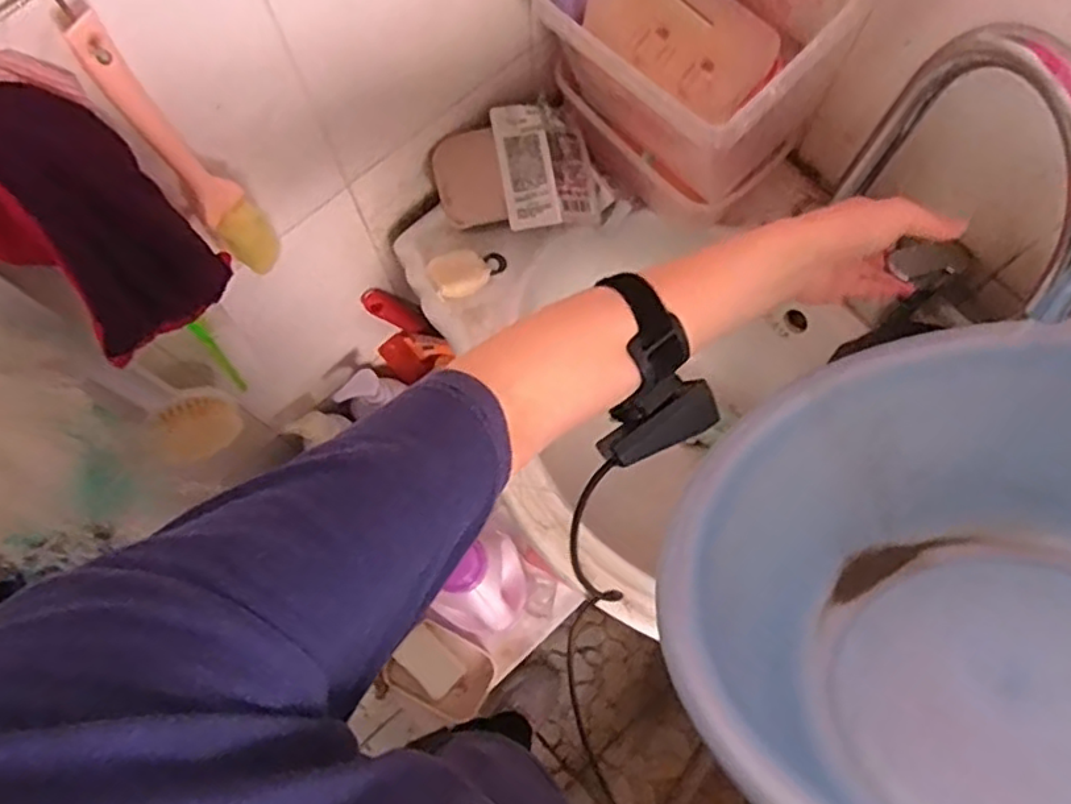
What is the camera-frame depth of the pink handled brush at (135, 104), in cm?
44.0
